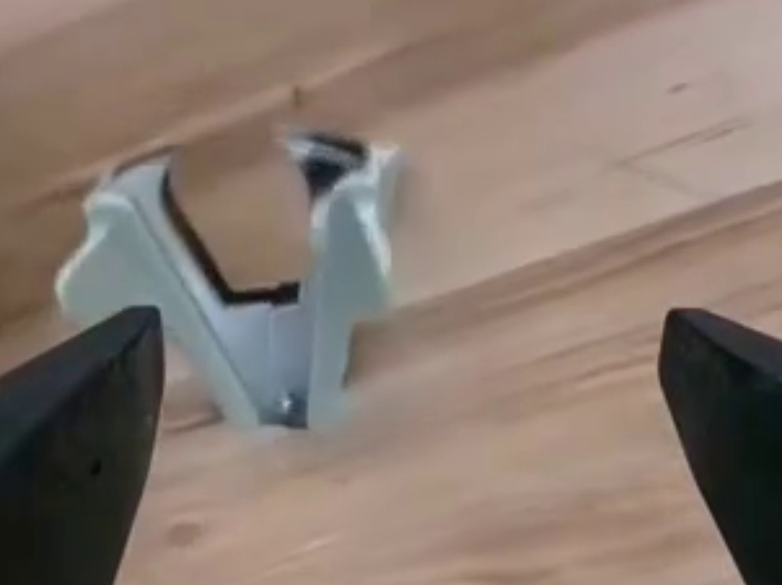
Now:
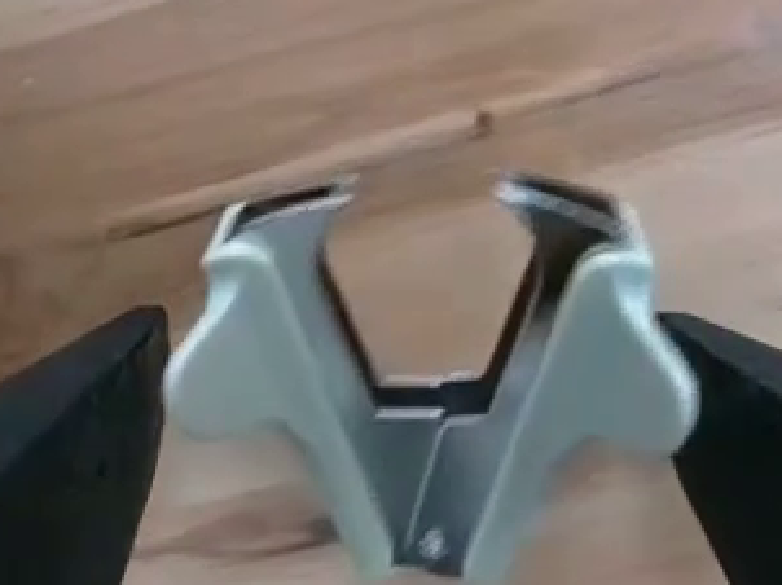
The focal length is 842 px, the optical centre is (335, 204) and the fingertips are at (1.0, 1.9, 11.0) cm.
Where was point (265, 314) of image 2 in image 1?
[131, 243]
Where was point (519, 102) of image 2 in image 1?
[324, 73]
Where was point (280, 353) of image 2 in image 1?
[148, 272]
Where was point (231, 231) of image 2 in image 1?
[106, 185]
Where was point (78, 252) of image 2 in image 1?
[23, 215]
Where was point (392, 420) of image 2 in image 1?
[238, 315]
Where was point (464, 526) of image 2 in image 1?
[302, 391]
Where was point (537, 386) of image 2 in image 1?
[321, 281]
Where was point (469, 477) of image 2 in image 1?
[298, 353]
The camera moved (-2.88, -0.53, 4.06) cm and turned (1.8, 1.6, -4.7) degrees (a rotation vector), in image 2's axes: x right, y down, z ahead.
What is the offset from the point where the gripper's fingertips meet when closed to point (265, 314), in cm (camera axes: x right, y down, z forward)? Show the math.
In image 1: (131, 243)
Lens distortion: small
With the camera's turn undone = (131, 243) rotated by (-1.8, -1.6, 4.7) degrees = (102, 252)
Disparity in x = 102 − 265 = -163 px
Pixels from centre = 102 − 335 = -233 px
Depth = (focal length × move right − pixels from centre × move ahead) / disparity = (842 × (-2.88) − (-233) × 4.06) / (-163) = (-2424.96 − (-945.98)) / (-163) = -1478.98 / (-163) = 9.1 cm
Right of the camera = (x − centre x) × depth / focal length = (265 − 335) × 9.1 / 842 = -0.8 cm
Down from the camera = (y − centre y) × depth / focal length = (314 − 204) × 9.1 / 842 = 1.2 cm
Offset = (right, down, depth) − fingertips = (-0.8, 1.2, 9.1) − (1.0, 1.9, 11.0) = (-1.8, -0.7, -1.9) cm
If I closed now, would that point be between the fingertips? maybe
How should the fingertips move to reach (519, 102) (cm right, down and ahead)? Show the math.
In image 1: (324, 73)
Lens distortion: small
With the camera's turn undone = (324, 73) rotated by (-1.8, -1.6, 4.7) degrees = (310, 98)
Disparity in x = 310 − 519 = -209 px
Pixels from centre = 310 − 335 = -25 px
Depth = (focal length × move right − pixels from centre × move ahead) / disparity = (842 × (-2.88) − (-25) × 4.06) / (-209) = (-2424.96 − (-101.5)) / (-209) = -2323.46 / (-209) = 11.1 cm
Right of the camera = (x − centre x) × depth / focal length = (519 − 335) × 11.1 / 842 = 2.4 cm
Down from the camera = (y − centre y) × depth / focal length = (102 − 204) × 11.1 / 842 = -1.3 cm
Offset = (right, down, depth) − fingertips = (2.4, -1.3, 11.1) − (1.0, 1.9, 11.0) = (1.4, -3.2, 0.1) cm
If I closed now, would that point be between the fingertips? no
